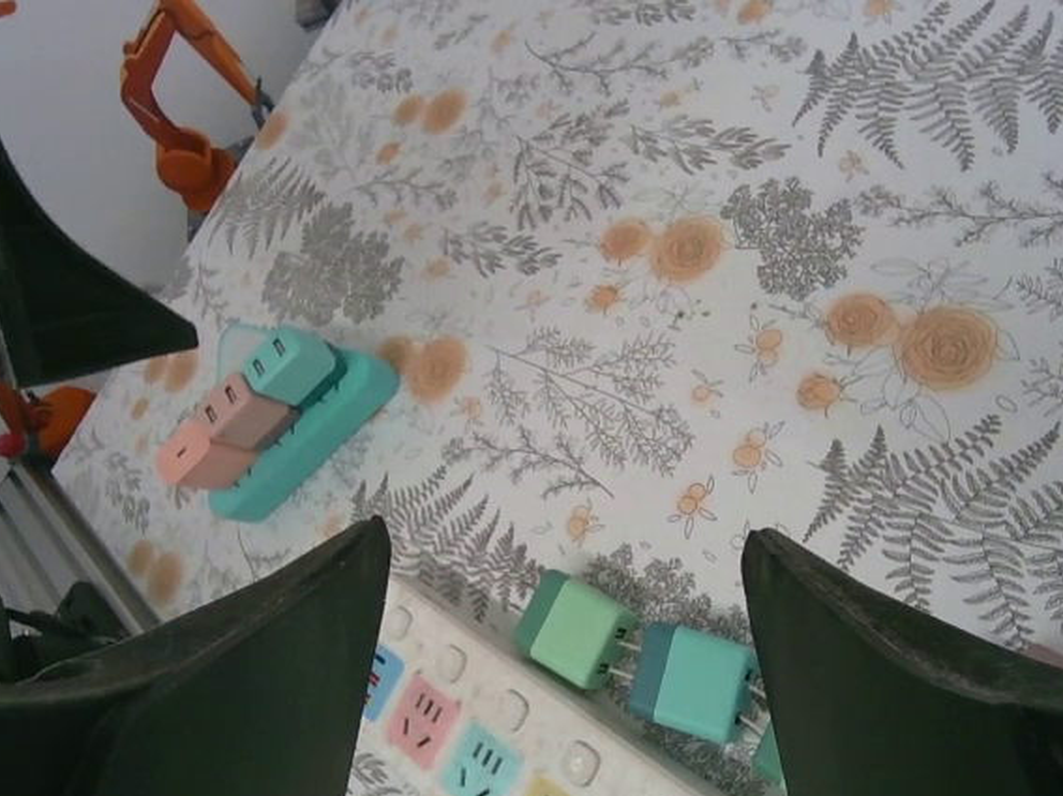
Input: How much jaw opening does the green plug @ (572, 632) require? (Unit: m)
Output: 0.050 meters
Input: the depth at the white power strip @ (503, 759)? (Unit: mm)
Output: 330 millimeters
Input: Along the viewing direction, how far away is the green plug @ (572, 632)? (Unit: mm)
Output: 338 millimeters
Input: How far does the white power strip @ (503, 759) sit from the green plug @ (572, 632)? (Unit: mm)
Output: 64 millimeters
